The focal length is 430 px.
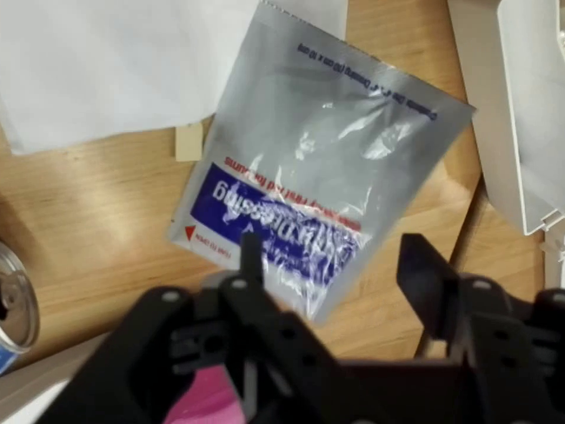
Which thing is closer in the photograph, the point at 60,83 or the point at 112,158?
the point at 60,83

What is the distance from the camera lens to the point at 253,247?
0.491ft

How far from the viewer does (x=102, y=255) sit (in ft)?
0.799

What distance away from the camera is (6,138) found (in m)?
0.187

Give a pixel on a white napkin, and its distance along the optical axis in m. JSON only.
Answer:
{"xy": [96, 65], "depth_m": 0.183}

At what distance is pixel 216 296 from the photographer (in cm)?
12.0

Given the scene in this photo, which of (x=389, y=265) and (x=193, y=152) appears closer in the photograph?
(x=193, y=152)

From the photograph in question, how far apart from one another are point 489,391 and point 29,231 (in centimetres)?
22.0

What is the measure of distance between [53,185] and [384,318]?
1.028 feet

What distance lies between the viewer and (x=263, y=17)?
0.198m

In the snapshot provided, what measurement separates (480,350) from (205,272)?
0.214m

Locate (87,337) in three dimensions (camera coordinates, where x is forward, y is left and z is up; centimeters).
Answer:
(27.6, 12.8, -8.2)

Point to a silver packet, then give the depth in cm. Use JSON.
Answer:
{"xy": [315, 147], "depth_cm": 24.4}

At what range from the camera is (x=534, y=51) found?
0.242 m

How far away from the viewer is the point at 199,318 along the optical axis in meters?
0.114

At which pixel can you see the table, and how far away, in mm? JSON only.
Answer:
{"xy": [62, 201], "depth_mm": 215}

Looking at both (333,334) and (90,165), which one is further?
(333,334)

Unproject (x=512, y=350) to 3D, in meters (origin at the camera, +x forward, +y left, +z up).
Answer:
(0.093, -0.047, -0.029)

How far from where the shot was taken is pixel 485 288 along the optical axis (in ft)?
0.412

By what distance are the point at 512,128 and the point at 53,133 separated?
0.246 m
